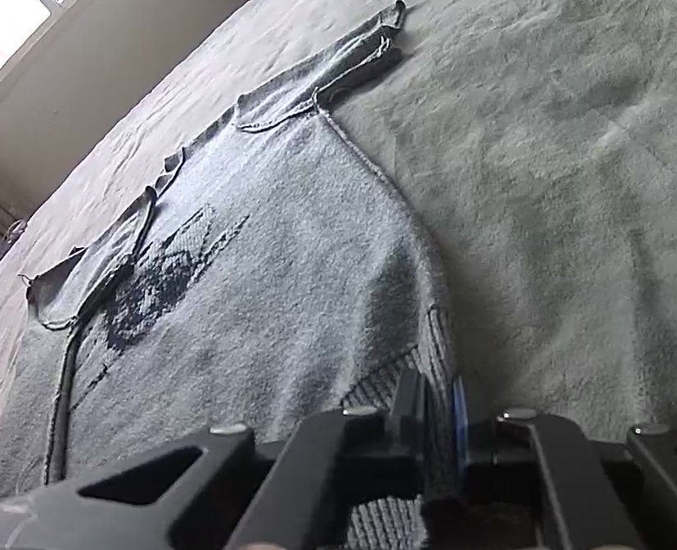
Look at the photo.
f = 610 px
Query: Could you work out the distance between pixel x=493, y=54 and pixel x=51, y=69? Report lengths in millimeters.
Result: 2619 mm
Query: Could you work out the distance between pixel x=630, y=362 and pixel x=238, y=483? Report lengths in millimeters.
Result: 99 mm
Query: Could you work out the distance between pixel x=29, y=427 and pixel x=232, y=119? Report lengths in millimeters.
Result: 347 mm
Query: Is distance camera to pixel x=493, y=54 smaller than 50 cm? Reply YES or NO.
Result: YES
